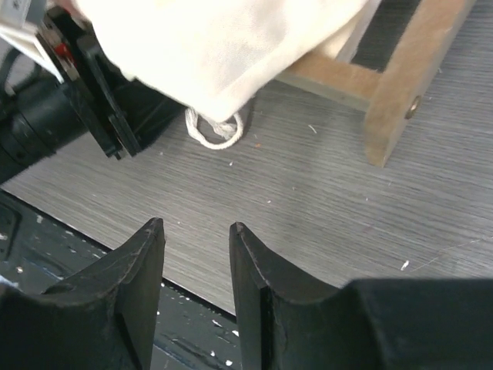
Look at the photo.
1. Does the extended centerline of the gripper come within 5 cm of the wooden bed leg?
No.
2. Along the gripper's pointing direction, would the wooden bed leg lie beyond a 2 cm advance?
Yes.
